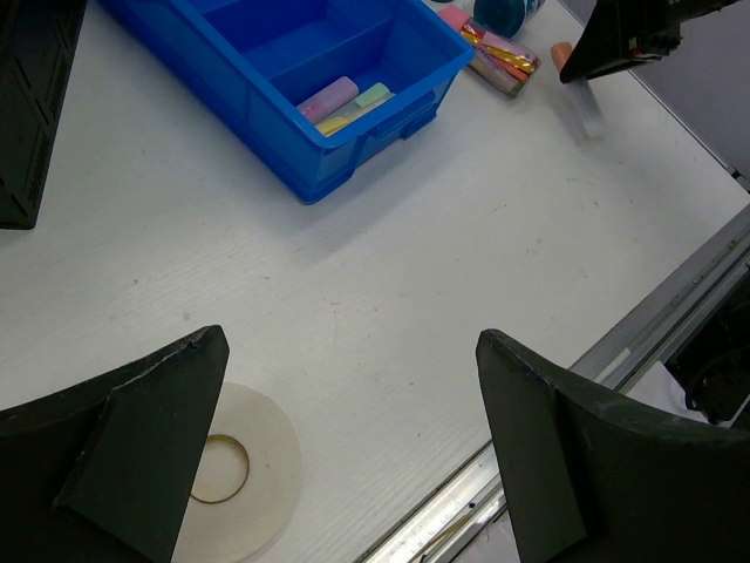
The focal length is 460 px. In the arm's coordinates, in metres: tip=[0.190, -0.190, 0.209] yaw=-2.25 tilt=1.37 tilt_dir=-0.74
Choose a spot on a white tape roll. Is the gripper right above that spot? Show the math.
White tape roll: pixel (223, 533)
Spot straight below the gripper: (281, 433)
Offset right in the picture ≈ -0.030 m
Offset up in the picture ≈ -0.060 m
Picture right, in the arm's axes = (cos(yaw), sin(yaw)) = (cos(-2.25), sin(-2.25)) = (-0.628, -0.778)
Picture up, in the arm's axes = (-sin(yaw), cos(yaw)) = (0.778, -0.628)
Move = offset right × picture right + offset up × picture up = -0.030 × (-0.628, -0.778) + (-0.060) × (0.778, -0.628) = (-0.028, 0.061) m
Goal = tip + move = (0.190, -0.190) + (-0.028, 0.061) = (0.162, -0.129) m
Distance to move = √((-0.028)² + 0.061²) = 0.067 m
Lined up (within 0.02 m)? 0.067 ≥ 0.02, so no
